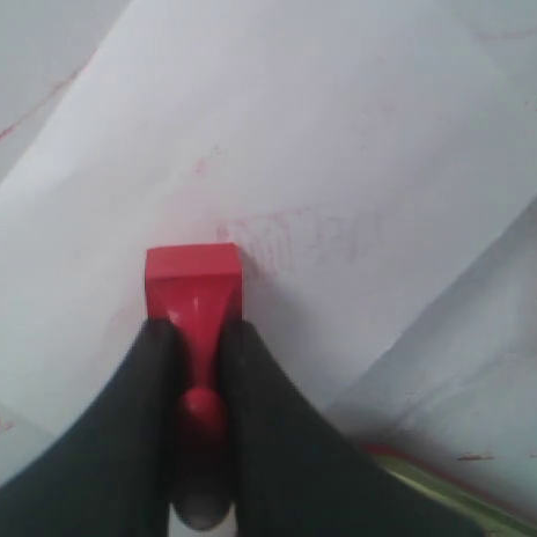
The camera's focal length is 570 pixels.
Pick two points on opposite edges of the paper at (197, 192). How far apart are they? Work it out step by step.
Real size ≈ 10.8 cm
Endpoints: (67, 95), (394, 340)
Size in the image = √((394 − 67)² + (340 − 95)²) = 409 px
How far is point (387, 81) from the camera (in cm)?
13.1
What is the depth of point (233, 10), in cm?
12.2
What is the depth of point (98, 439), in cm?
7.5
